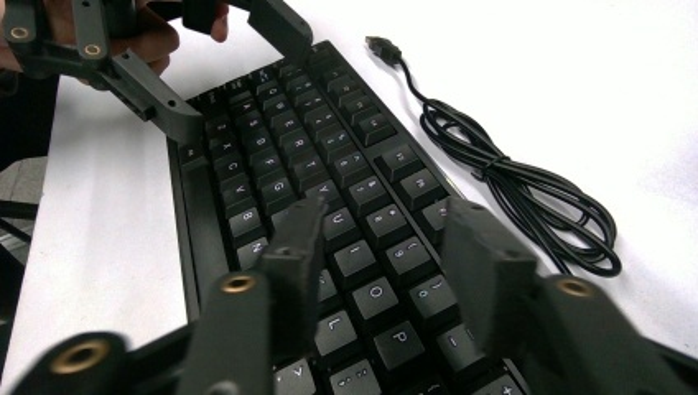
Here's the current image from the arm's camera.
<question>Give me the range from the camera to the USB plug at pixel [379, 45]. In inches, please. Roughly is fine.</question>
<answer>10</answer>
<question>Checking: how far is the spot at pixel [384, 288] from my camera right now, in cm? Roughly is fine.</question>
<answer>13</answer>
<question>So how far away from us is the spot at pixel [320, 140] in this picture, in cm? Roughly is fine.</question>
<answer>19</answer>
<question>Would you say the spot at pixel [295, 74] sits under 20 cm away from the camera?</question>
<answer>no</answer>
